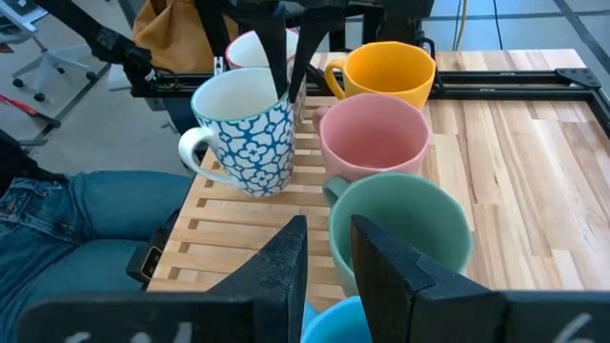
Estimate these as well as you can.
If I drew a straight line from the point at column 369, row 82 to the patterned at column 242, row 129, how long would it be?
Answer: 17.2cm
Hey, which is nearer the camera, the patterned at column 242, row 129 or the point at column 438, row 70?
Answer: The patterned at column 242, row 129
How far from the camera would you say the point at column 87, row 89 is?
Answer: 224.7cm
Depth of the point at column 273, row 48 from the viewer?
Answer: 22.1cm
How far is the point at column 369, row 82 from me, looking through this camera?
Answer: 34.0cm
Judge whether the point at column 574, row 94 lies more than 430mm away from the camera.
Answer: Yes
